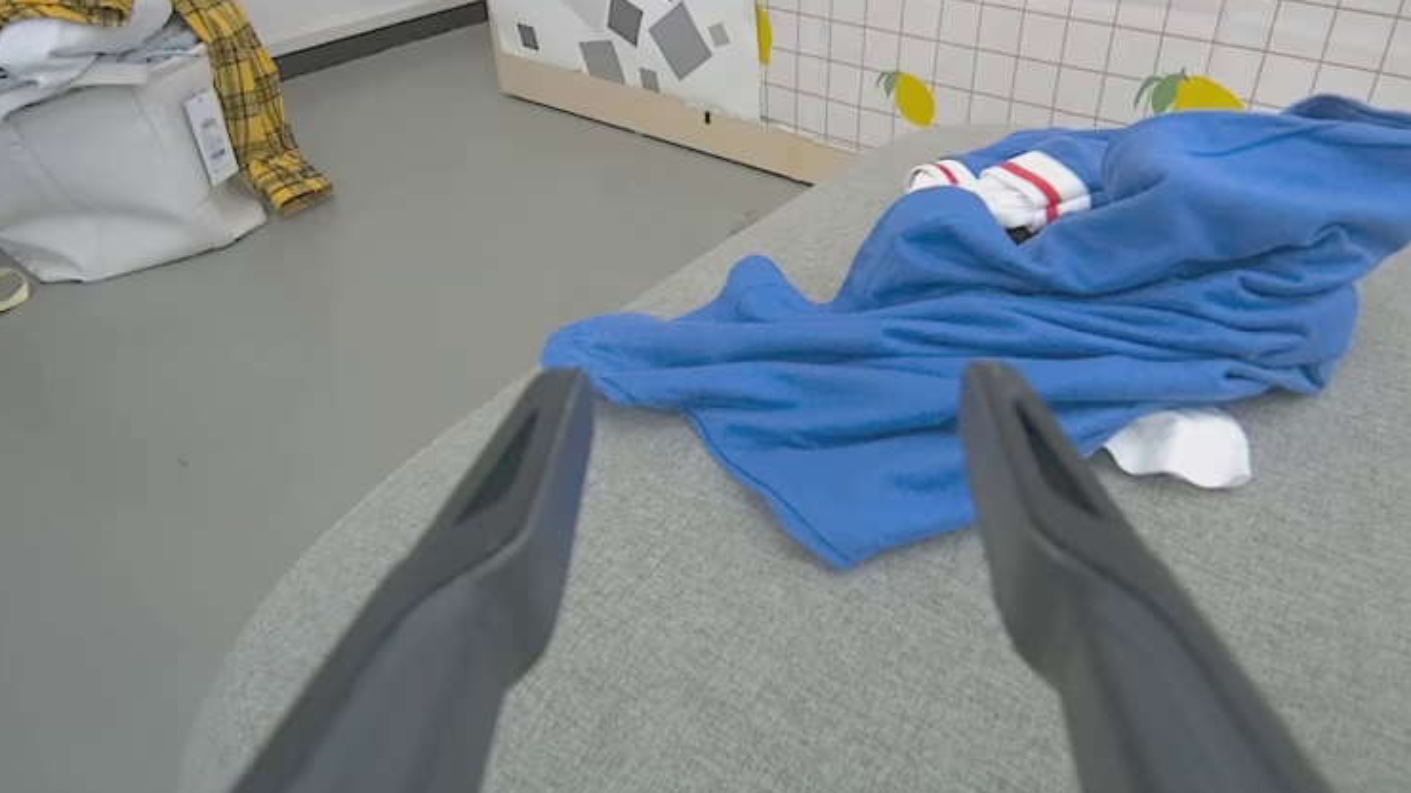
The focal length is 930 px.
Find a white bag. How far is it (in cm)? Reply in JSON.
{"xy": [77, 178], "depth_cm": 110.4}
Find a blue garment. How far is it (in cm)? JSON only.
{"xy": [1169, 302], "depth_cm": 28.1}
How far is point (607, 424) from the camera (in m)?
0.328
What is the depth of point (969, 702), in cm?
22.7
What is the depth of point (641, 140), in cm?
147.8
